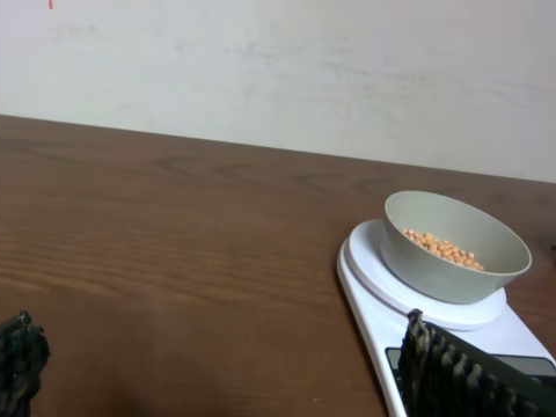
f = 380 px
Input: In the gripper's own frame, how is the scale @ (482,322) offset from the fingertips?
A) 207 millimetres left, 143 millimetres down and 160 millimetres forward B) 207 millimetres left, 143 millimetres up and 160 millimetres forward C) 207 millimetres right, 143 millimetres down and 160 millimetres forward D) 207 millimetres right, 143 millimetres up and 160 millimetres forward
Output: C
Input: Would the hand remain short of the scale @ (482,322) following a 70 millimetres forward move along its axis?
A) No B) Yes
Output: B
